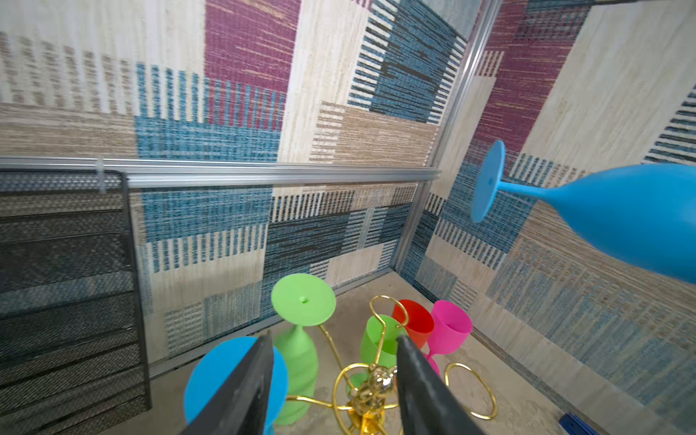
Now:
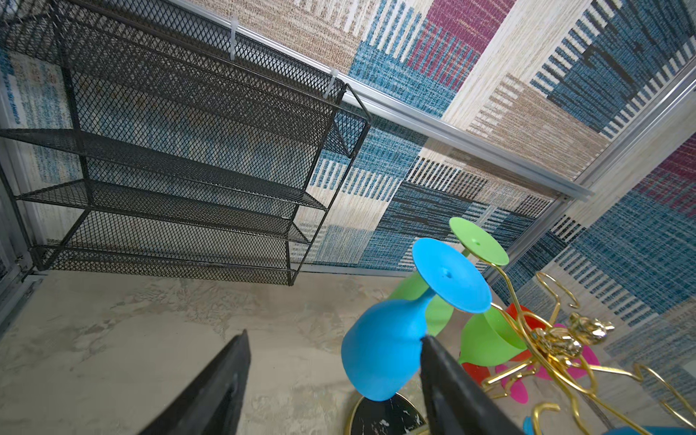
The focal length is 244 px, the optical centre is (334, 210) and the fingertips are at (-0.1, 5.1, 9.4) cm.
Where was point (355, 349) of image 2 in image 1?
out of view
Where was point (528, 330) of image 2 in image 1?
[346, 390]
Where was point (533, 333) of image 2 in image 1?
[349, 394]
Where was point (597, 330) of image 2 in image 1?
[384, 380]
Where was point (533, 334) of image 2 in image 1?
[349, 395]
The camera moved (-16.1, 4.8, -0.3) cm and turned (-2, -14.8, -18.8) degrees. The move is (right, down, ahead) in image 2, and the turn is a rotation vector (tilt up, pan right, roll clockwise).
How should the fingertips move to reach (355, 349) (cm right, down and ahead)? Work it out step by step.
In image 1: out of view, so can't triangulate
Estimated depth ≈ 27.2 cm
Right of the camera ≈ 2.4 cm
Down from the camera ≈ 14.5 cm
Offset = (right, down, depth) - fingertips = (2.4, 14.5, 27.2) - (-0.1, 5.1, 9.4) = (2.5, 9.4, 17.8) cm
Is that point where the fingertips would close? no
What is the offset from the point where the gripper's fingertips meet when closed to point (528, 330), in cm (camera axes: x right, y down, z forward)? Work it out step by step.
In image 1: (346, 390)
Lens distortion: small
Corrected for the turn = (346, 390) rotated by (2, 14.8, 18.8) degrees = (351, 384)
Shift in x = 351 - 528 = -177 px
Pixels from centre = 351 - 334 = 17 px
Depth = (focal length × move right - pixels from centre × move ahead) / shift = (244 × (-16.1) - 17 × (-0.3)) / (-177) = (-3928.4 - (-5.1)) / (-177) = -3923.3 / (-177) = 22.2 cm
Right of the camera ≈ 17.8 cm
Down from the camera ≈ 10.2 cm
Offset = (right, down, depth) - fingertips = (17.8, 10.2, 22.2) - (-0.1, 5.1, 9.4) = (17.9, 5.1, 12.8) cm
Is that point where the fingertips would close? no
